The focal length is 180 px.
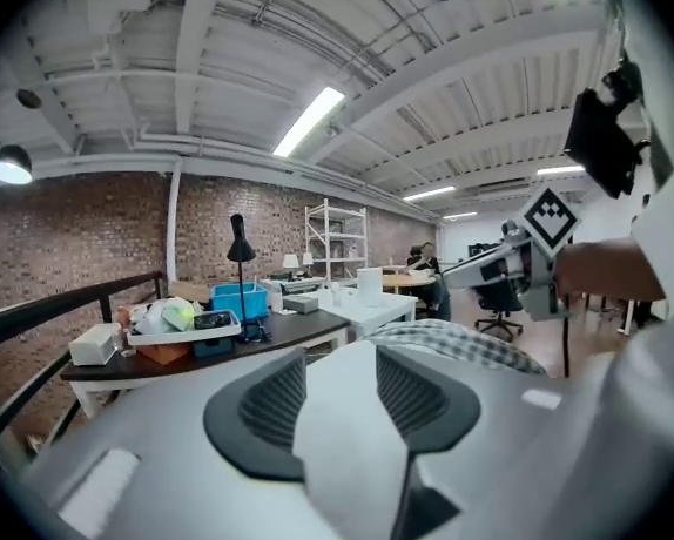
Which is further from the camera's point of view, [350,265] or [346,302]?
[350,265]

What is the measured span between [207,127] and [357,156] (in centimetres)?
259.7

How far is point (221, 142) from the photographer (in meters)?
1.757

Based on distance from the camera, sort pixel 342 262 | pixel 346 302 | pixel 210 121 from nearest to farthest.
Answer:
pixel 346 302
pixel 210 121
pixel 342 262

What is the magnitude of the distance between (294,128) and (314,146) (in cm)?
106.4

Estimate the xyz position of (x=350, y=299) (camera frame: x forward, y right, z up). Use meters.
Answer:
(1.240, 0.095, -0.211)

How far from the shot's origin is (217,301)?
2.624 ft

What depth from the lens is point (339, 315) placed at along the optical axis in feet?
3.087

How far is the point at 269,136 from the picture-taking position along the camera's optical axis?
7.326 feet

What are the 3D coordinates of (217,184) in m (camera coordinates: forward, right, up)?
(2.233, -1.813, 1.278)

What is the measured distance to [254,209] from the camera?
2.616 m

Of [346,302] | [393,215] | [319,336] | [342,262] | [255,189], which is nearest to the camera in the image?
[319,336]

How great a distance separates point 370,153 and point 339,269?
2397mm

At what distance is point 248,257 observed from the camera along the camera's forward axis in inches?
29.23

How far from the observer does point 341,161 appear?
10.460ft

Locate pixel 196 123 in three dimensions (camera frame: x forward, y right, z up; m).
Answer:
(1.597, -1.927, 1.976)

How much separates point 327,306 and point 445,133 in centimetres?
321.3

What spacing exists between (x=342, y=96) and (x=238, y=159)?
1806 millimetres

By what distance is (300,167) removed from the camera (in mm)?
2635

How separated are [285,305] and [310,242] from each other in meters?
2.311

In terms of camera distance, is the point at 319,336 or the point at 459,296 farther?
the point at 459,296

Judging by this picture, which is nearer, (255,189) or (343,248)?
(255,189)

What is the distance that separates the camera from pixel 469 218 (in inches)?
198.77
